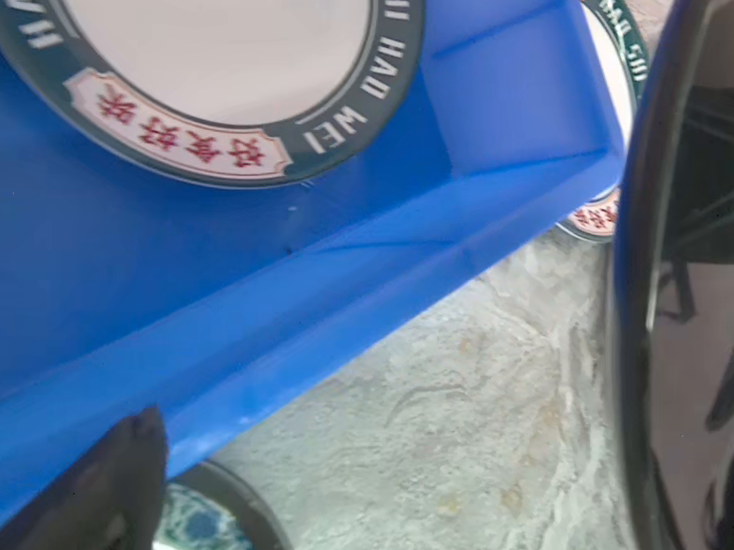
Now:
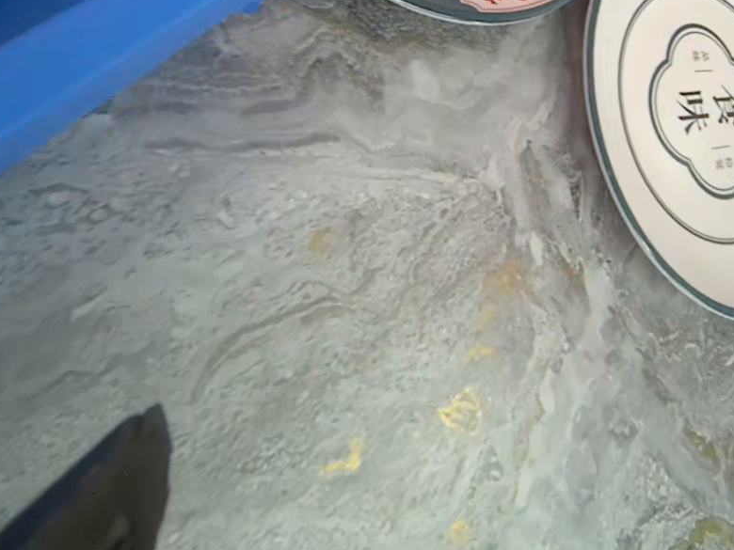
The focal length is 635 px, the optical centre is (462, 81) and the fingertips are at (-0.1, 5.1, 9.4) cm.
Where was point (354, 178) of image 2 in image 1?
[487, 310]
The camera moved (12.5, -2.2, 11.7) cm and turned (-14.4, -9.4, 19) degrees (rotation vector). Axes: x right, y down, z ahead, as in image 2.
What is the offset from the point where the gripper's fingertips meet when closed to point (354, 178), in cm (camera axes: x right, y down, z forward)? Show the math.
In image 1: (487, 310)
Lens distortion: small
Corrected for the turn = (487, 310) rotated by (14.4, 9.4, -19) degrees = (634, 111)
Parallax in x = 634 - 354 = 280 px
Pixels from centre = 634 - 462 = 172 px
Depth = (focal length · move right - pixels from centre · move ahead) / parallax = (635 · 12.5 - 172 · 11.7) / 280 = (7937.5 - 2012.4) / 280 = 5925.1 / 280 = 21.2 cm
Right of the camera ≈ -3.6 cm
Down from the camera ≈ 3.0 cm
From the fingertips = (right, down, depth) - fingertips = (-3.6, 3.0, 21.2) - (-0.1, 5.1, 9.4) = (-3.5, -2.1, 11.8) cm
Between the fingers? no
